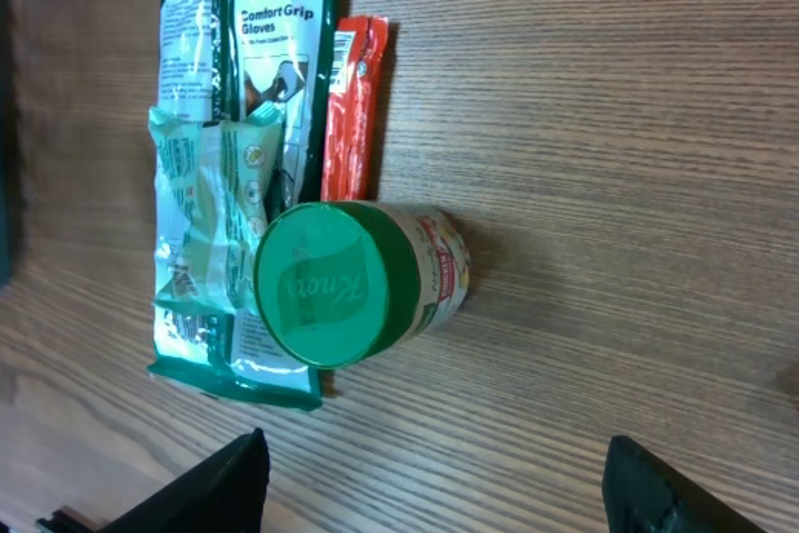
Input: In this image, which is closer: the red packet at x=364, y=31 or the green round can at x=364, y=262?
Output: It's the green round can.
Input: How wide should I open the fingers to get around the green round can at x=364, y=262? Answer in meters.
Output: Approximately 0.060 m.
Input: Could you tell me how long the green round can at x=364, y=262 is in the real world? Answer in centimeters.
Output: It comes to about 9.6 cm.
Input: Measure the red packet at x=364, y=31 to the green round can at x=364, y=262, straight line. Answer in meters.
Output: approx 0.143 m
